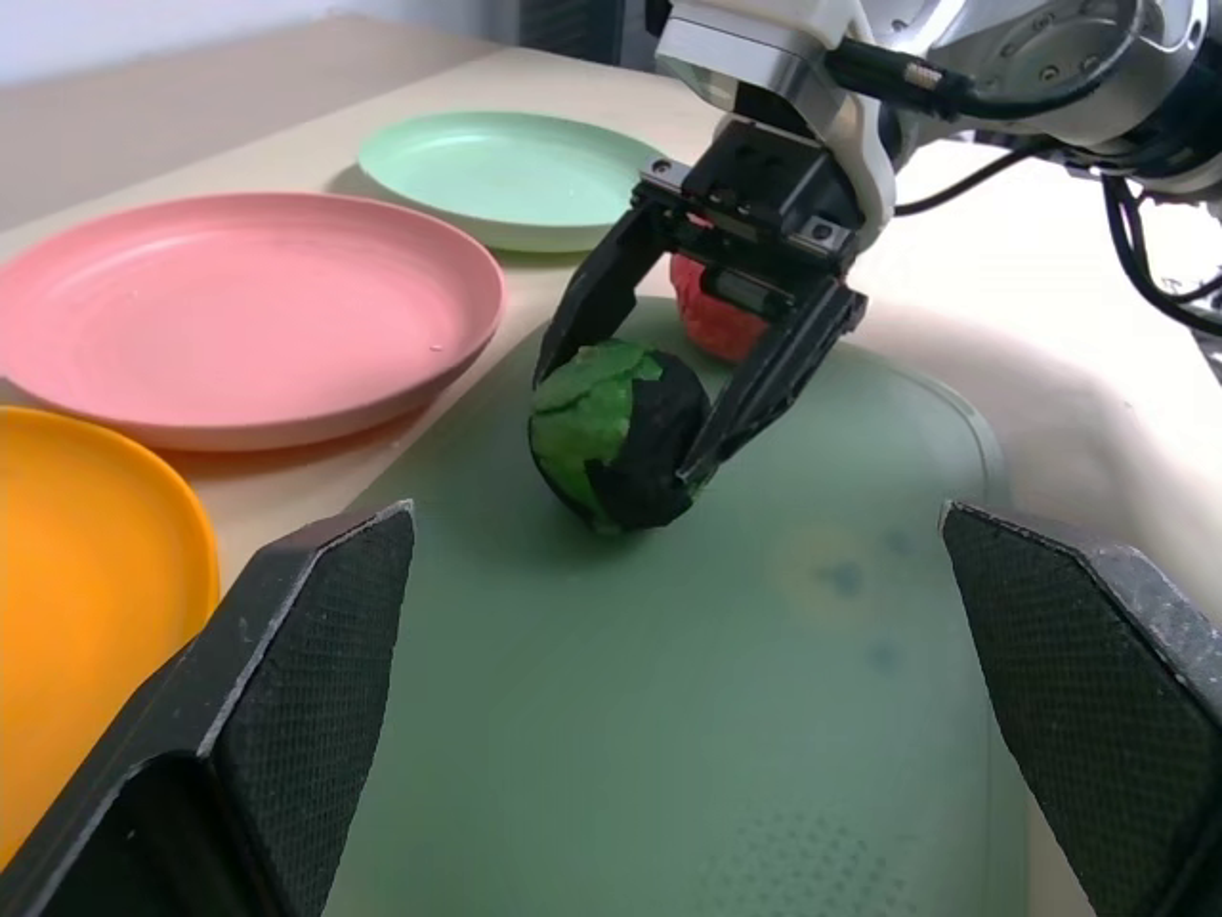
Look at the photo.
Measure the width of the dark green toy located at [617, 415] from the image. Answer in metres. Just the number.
0.048
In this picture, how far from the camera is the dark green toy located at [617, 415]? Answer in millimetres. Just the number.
213
